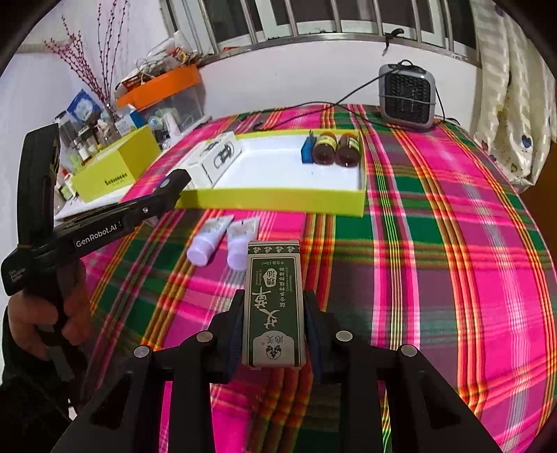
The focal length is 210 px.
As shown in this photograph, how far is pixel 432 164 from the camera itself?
0.803 feet

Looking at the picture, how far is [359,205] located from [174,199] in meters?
0.180

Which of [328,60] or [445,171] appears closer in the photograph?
[445,171]

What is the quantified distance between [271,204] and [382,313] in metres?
0.154

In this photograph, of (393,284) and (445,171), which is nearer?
(393,284)

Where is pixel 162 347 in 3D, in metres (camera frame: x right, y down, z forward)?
(-0.103, 0.097, 0.155)

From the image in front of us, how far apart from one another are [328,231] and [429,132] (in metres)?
0.351

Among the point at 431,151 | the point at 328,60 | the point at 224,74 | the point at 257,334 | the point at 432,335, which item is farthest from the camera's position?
the point at 224,74

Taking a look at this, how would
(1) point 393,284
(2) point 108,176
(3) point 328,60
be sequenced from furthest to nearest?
(3) point 328,60
(2) point 108,176
(1) point 393,284

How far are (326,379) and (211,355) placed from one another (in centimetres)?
4.4

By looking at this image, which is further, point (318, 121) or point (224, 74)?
point (224, 74)

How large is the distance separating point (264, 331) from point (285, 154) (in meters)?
0.275

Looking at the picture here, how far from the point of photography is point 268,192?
215 millimetres

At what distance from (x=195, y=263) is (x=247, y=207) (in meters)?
0.086

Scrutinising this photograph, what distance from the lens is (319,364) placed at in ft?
0.226

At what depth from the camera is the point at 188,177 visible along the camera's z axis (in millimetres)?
211

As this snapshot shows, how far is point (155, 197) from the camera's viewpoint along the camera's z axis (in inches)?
6.74

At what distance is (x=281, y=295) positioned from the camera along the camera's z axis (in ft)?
0.356

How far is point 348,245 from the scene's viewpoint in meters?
0.188

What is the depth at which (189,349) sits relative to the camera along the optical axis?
2.69 inches

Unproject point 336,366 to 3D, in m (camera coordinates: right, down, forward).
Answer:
(0.022, 0.046, 0.066)

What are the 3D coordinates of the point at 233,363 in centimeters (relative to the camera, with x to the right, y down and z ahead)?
(-1.7, 4.9, 7.3)

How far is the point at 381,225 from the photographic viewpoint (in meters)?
0.194
